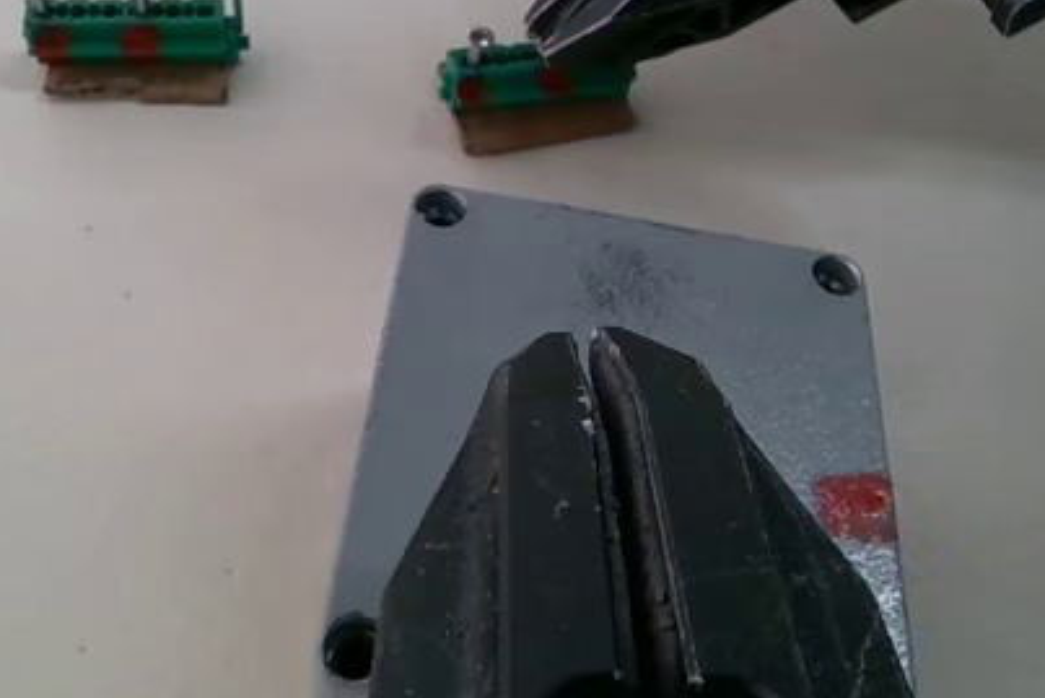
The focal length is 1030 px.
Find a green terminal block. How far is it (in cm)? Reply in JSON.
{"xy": [483, 76], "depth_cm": 23.3}
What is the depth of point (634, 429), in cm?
7.6
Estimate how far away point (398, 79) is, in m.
0.250
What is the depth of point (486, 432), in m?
0.079
